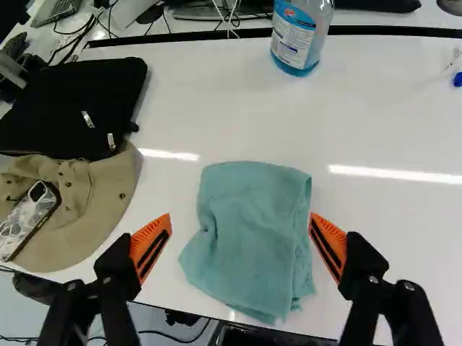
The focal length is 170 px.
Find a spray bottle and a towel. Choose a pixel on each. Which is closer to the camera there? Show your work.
Spray bottle: at (299, 37), depth ≈ 30.7 cm
Towel: at (253, 238), depth ≈ 23.7 cm
Depths: 23.7 < 30.7
Closer to the camera: towel
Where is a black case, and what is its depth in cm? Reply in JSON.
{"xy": [80, 108], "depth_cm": 34.0}
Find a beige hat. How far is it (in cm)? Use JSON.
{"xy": [87, 205], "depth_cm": 32.0}
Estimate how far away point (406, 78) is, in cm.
34.3
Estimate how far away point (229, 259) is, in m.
0.24
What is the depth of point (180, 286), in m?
0.27
